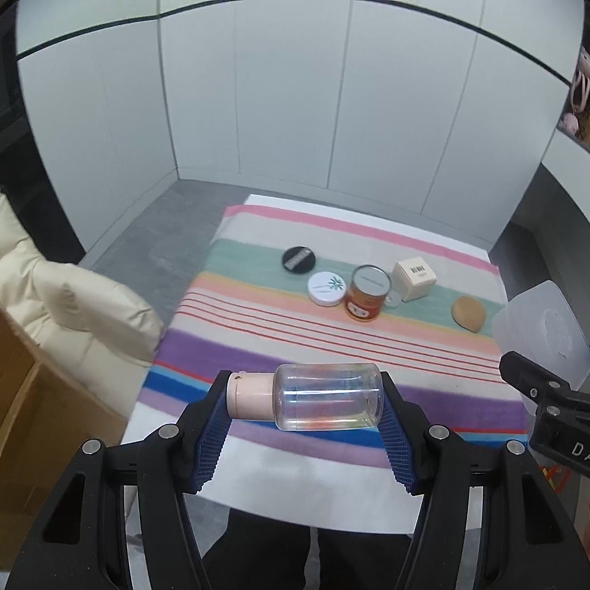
Query: Any idea how wide the can @ (368,294) is?
Result: 0.052 m
Query: Depth to the white cabinet doors @ (286,100), please.
Result: 0.956 m
Query: Where along the depth axis is the can @ (368,294), counting from the camera?
Result: 0.348 m
Query: real length of the can @ (368,294)?
Result: 0.078 m
